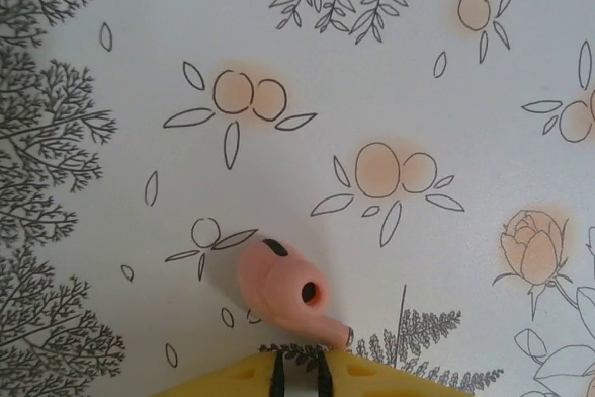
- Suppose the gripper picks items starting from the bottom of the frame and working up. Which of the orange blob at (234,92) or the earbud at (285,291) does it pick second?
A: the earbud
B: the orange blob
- B: the orange blob
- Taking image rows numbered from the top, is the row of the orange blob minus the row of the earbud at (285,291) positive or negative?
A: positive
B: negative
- B: negative
